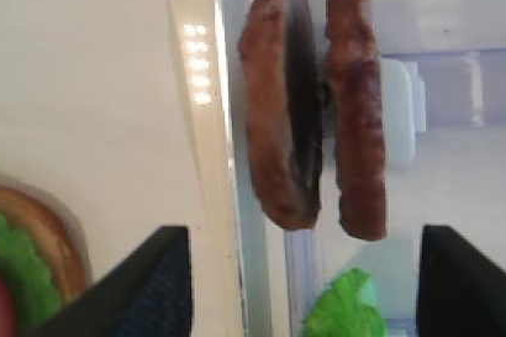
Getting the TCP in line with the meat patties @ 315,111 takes 0.4 cm right and 0.1 cm up.
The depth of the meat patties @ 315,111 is 20.8 cm.
